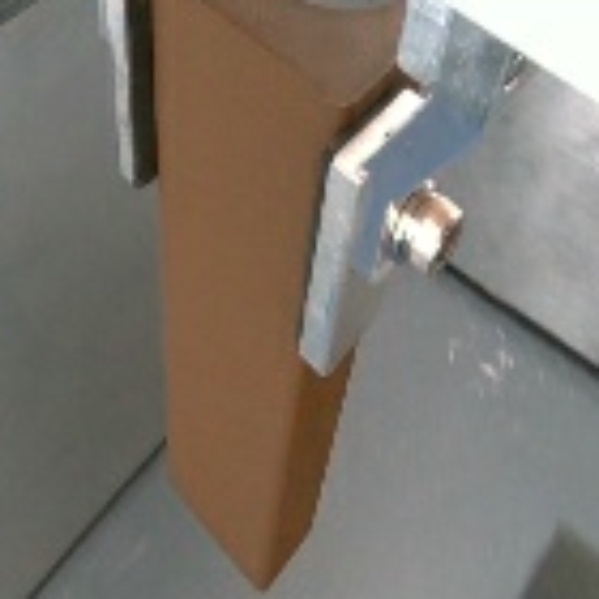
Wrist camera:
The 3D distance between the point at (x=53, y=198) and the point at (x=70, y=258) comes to 0.028 m.
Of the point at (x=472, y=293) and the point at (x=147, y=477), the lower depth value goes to the point at (x=147, y=477).
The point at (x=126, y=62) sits 0.139 m from the camera.
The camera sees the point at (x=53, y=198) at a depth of 0.377 m.
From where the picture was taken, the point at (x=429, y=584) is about 0.395 m away.
